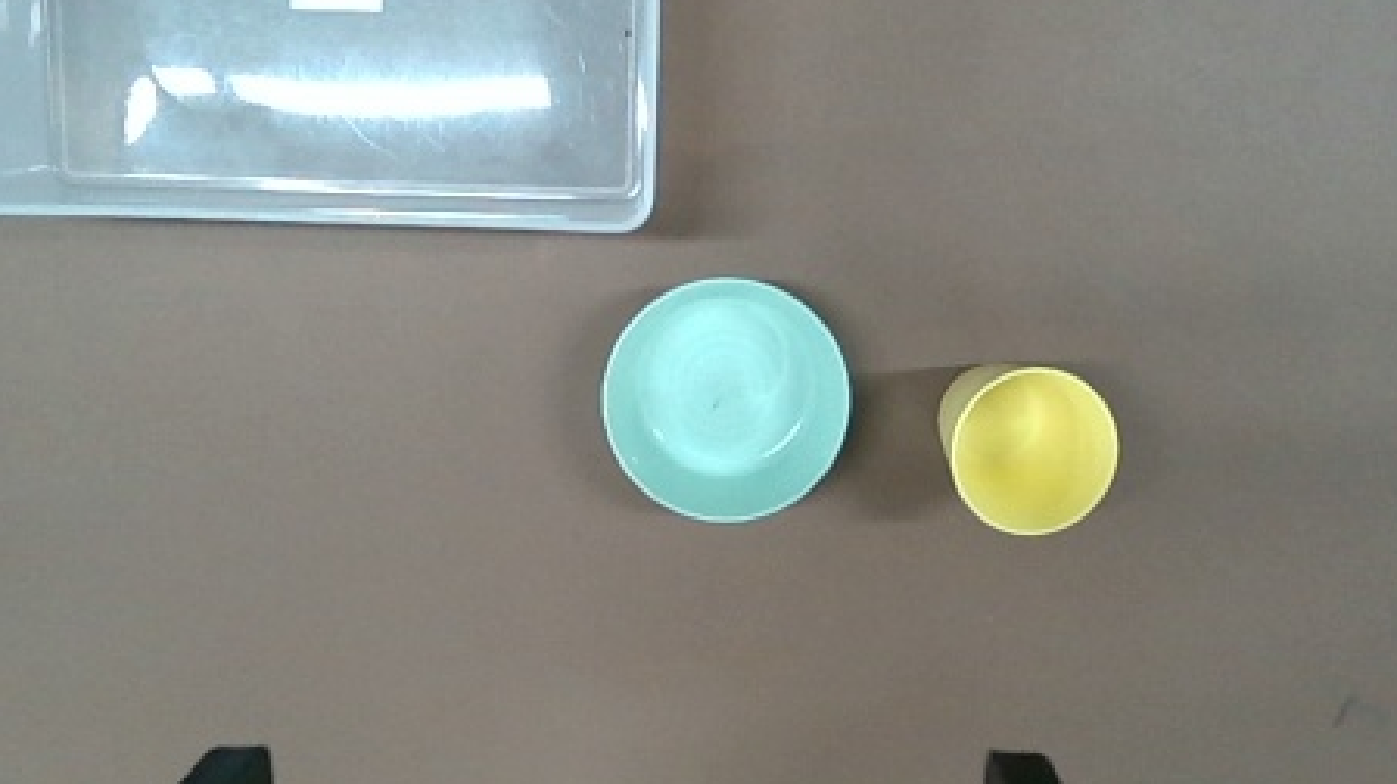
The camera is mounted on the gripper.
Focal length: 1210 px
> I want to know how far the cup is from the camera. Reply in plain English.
It's roughly 0.580 metres from the lens.
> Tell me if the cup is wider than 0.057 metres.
yes
